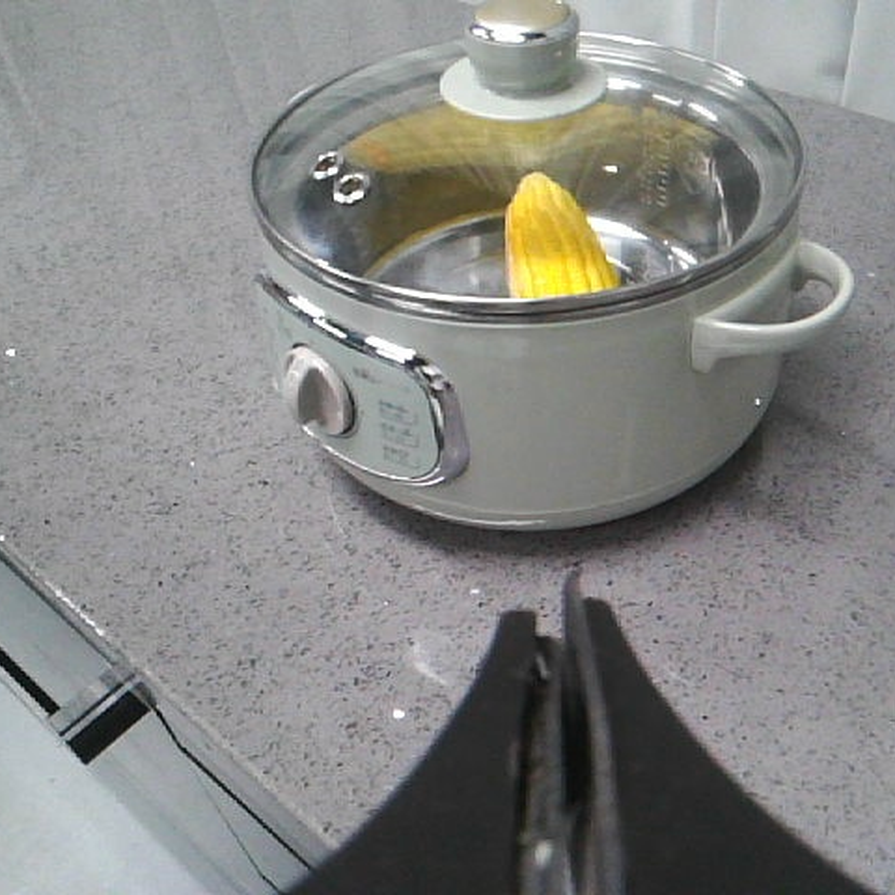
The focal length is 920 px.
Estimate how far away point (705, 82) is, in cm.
44.6
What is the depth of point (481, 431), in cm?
35.3
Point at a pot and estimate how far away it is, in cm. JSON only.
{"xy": [478, 405], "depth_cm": 34.5}
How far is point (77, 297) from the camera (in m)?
0.570
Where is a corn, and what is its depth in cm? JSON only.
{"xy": [552, 247], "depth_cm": 42.6}
